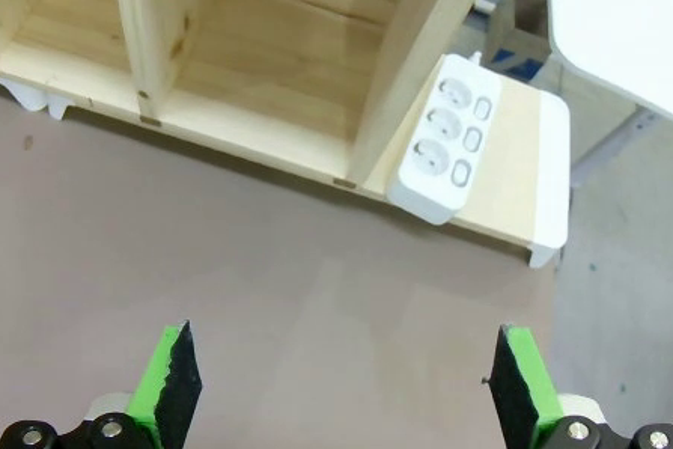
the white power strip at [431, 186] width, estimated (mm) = 69
